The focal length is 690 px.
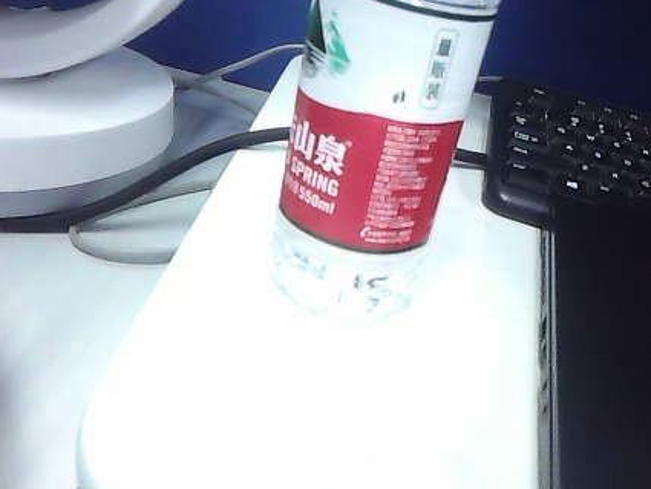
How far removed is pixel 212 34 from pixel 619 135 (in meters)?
0.336

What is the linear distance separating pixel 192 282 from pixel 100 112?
0.519 feet

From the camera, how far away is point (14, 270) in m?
0.344

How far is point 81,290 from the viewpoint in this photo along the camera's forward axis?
1.115 ft

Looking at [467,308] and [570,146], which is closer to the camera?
[467,308]

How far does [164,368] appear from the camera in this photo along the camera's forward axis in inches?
9.08

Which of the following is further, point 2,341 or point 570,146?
point 570,146

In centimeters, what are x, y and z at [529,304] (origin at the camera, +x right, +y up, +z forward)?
(9.2, -2.7, 30.6)

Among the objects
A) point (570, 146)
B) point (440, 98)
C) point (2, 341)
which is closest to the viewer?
point (440, 98)

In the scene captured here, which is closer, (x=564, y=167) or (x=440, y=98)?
(x=440, y=98)

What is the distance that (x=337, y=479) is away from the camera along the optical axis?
207mm

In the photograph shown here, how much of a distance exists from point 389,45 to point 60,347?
191 millimetres

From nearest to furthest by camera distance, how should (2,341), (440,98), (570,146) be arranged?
(440,98) < (2,341) < (570,146)

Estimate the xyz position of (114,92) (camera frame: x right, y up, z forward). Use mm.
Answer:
(-119, 86, 411)

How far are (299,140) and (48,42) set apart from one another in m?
0.207

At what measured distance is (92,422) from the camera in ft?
0.686

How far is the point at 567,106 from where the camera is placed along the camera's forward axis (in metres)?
0.460

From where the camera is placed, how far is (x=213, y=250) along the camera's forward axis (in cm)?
29.1

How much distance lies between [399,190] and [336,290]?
4.7 centimetres

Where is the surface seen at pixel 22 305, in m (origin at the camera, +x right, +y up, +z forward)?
(-0.132, -0.027, 0.324)

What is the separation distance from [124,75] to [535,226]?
10.24 inches

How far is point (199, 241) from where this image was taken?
0.295 metres

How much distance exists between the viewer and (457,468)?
218 millimetres
